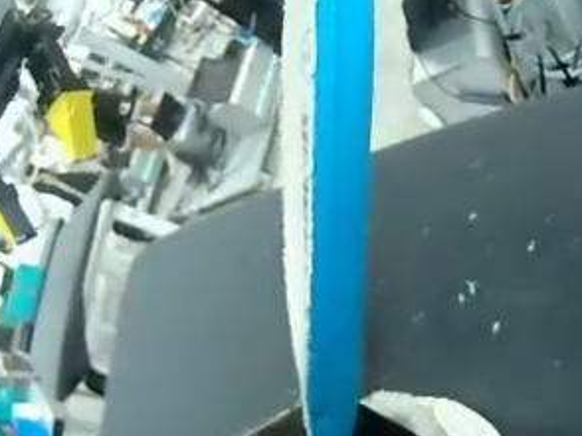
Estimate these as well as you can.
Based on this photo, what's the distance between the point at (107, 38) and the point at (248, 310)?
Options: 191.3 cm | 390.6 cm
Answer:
191.3 cm
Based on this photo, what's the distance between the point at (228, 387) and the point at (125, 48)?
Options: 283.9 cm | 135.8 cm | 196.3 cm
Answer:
196.3 cm
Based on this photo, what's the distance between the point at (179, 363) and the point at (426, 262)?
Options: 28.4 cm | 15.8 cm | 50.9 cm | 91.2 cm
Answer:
28.4 cm
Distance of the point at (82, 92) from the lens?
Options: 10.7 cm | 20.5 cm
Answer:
20.5 cm
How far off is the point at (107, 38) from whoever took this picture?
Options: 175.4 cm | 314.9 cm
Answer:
175.4 cm
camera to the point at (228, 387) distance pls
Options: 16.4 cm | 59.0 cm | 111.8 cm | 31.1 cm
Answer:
31.1 cm
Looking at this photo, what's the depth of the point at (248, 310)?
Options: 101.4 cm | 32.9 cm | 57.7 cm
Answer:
32.9 cm
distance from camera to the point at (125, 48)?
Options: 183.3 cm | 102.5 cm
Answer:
183.3 cm
